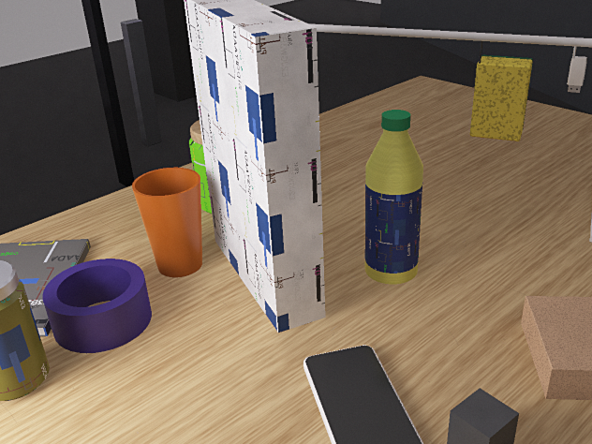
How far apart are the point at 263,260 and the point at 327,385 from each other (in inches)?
5.61

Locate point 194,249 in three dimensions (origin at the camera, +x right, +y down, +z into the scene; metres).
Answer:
(-0.120, 0.033, 0.760)

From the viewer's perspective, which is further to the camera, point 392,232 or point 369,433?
point 392,232

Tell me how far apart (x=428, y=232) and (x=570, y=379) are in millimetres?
310

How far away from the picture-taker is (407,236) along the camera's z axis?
708 mm

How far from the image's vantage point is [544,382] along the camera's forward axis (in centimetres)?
57.4

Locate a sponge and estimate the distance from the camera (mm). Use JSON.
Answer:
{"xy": [500, 97], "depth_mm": 831}

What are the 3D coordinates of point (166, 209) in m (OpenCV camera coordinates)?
(-0.143, -0.014, 0.713)

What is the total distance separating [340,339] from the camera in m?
0.656

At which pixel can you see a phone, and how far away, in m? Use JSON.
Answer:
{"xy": [363, 414], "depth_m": 0.555}

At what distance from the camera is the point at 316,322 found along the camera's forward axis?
682 millimetres

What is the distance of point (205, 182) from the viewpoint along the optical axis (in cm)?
87.4

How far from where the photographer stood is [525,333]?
64.2cm

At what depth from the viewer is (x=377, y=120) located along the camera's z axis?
46.95 inches

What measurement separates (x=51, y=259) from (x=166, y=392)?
0.287 metres

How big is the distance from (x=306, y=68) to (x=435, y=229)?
0.364 m

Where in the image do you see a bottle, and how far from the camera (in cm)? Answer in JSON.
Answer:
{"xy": [393, 202], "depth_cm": 68.4}

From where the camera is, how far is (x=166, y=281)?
2.505ft
